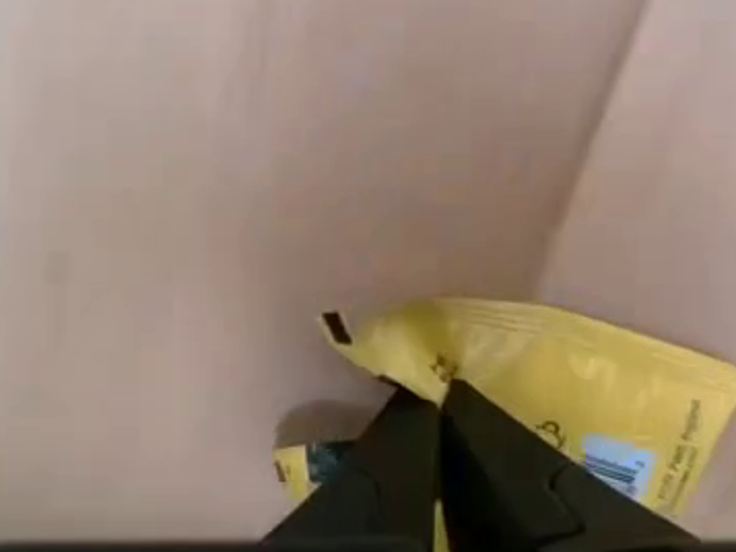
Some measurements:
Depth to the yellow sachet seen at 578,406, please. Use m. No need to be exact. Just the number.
0.11

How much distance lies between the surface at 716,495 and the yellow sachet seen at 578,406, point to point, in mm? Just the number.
36

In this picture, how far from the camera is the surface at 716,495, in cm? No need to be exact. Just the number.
12

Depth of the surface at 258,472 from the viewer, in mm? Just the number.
115

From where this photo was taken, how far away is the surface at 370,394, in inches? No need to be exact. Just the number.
4

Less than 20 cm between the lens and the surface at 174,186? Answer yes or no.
Yes.

